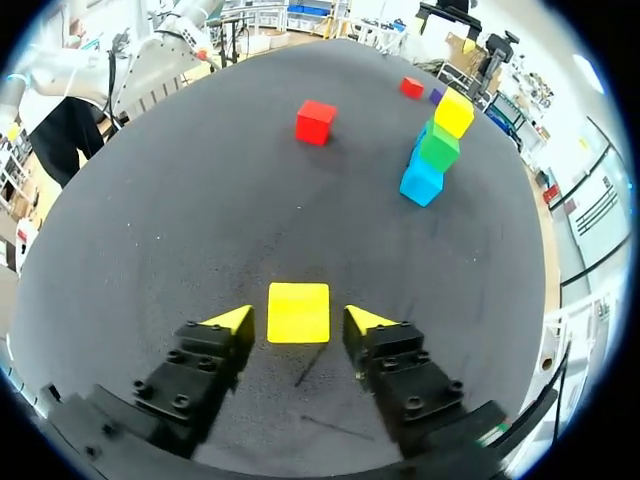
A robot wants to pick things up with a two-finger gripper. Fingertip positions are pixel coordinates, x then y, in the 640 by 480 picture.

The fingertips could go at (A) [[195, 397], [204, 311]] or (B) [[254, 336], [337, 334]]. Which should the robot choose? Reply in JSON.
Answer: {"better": "B", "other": "misses"}

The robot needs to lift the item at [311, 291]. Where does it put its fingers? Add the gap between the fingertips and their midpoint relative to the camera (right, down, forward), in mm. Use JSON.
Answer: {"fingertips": [[250, 313], [337, 315]], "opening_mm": 50, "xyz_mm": [-7, 47, 115]}

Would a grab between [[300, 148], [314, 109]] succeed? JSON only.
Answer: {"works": true}

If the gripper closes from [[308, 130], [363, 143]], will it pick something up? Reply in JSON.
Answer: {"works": false, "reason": "finger_hits_object"}

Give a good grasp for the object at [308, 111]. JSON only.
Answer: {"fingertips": [[289, 121], [341, 136]]}

